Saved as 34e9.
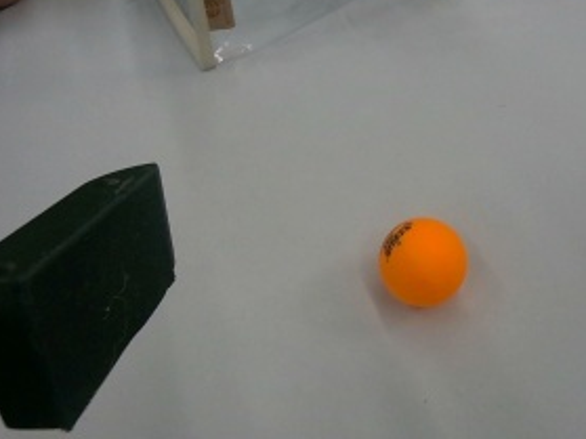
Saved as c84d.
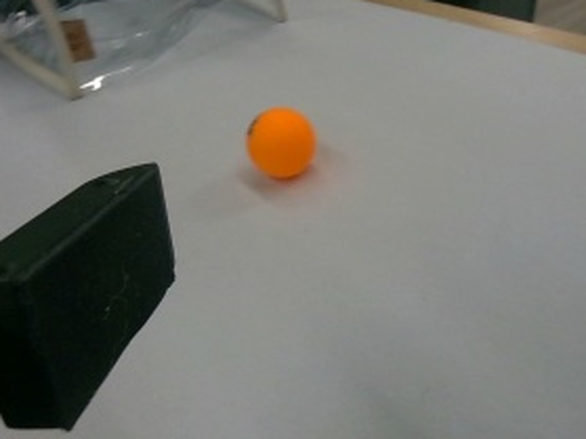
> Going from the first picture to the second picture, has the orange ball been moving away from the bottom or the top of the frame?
the bottom
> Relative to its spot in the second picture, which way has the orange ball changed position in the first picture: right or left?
right
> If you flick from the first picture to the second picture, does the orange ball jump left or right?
left
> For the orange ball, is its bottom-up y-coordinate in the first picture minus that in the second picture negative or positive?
negative
